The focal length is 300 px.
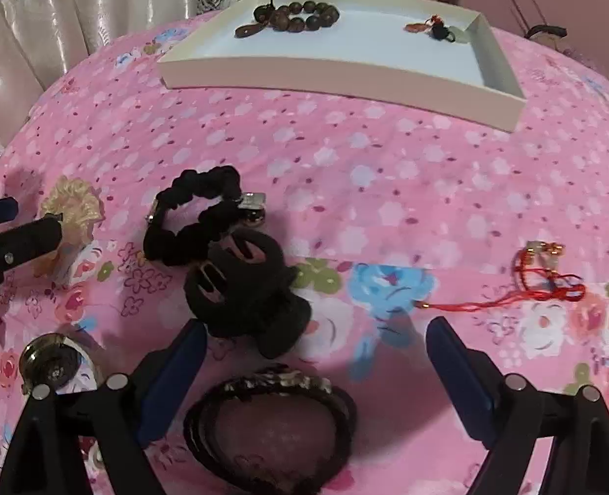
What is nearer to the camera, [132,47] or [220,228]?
[220,228]

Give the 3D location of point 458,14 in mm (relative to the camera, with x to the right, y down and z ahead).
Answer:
(204, -310, 277)

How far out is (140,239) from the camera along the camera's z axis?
0.560 ft

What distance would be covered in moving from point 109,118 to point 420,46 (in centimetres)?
34.1

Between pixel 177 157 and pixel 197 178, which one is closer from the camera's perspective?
pixel 197 178

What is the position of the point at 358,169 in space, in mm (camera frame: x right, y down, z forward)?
(33, -48, 180)

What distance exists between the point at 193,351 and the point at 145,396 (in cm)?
3.1

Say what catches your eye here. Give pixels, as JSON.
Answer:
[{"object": "black braided bracelet", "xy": [270, 423]}]

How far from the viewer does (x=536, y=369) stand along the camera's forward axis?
0.110m

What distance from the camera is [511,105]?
16.9 centimetres

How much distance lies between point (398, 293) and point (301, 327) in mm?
50

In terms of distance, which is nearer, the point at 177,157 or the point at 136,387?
the point at 136,387

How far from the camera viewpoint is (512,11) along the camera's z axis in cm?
63.7

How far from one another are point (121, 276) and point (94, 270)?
0.027 metres

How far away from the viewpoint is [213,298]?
0.383ft

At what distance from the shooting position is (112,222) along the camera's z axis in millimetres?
180

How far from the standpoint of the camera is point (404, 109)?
8.20 inches

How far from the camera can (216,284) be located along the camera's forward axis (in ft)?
0.393
